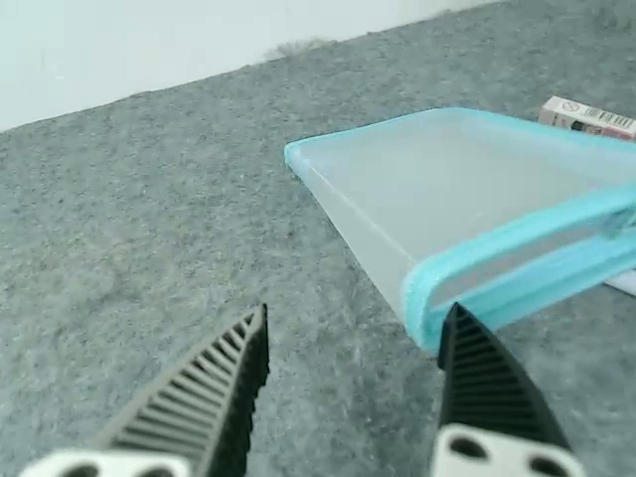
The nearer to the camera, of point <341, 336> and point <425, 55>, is point <341, 336>.
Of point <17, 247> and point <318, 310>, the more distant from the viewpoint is point <17, 247>.
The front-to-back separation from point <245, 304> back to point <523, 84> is 9.4 cm.
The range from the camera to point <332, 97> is 41.2 cm.
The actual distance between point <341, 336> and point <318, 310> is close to 2.3 cm.
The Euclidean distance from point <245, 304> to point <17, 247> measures 20.6 cm.
